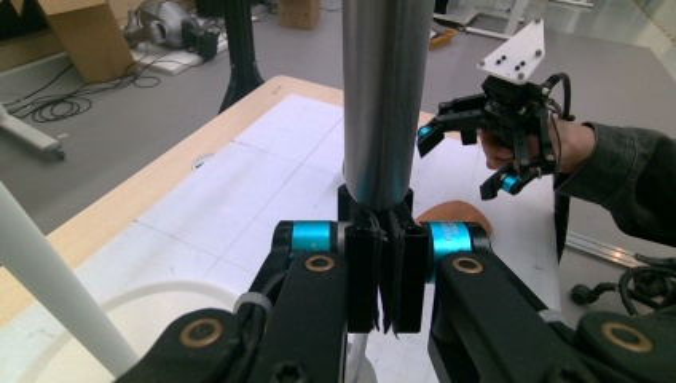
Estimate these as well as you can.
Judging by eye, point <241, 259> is 40 centimeters from the camera.
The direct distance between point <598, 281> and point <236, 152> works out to 132 centimeters.
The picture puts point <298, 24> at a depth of 290 centimeters.
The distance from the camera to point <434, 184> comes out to 53 centimeters.
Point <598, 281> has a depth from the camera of 121 centimeters.
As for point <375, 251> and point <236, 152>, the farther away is point <236, 152>.
